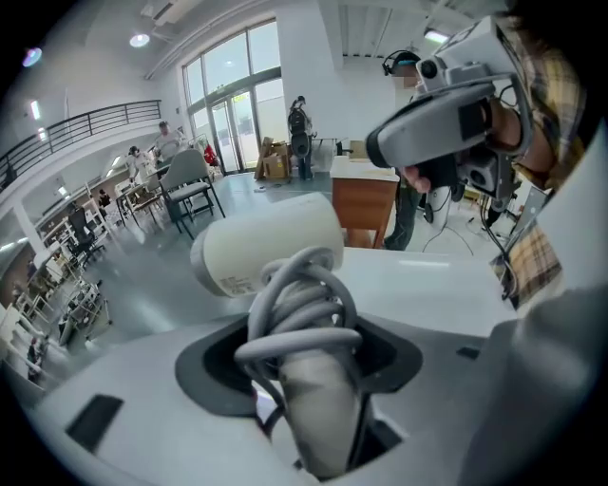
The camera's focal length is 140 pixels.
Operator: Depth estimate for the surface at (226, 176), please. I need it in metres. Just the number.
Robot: 3.93
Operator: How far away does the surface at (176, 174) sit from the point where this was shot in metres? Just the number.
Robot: 0.88
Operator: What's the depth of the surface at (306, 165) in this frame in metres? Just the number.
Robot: 2.48
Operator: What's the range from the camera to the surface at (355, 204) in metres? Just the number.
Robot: 0.83
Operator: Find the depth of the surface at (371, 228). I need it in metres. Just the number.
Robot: 0.91
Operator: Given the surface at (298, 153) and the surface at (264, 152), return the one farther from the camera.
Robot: surface at (264, 152)
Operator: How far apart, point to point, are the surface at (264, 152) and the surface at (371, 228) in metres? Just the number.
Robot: 2.90
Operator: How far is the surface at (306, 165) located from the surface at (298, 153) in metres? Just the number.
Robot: 0.31
